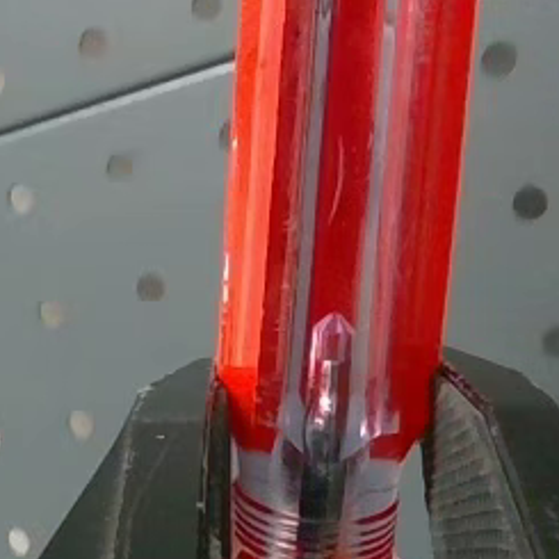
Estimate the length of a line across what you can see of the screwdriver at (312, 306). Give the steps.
Physical size ≈ 2.3 cm
Edges: (222, 299), (443, 317)
Apparent size = √((443 - 222)² + (317 - 299)²) = 222 px
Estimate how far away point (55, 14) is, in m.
0.204
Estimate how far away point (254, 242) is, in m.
0.092
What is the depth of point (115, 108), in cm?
20.3
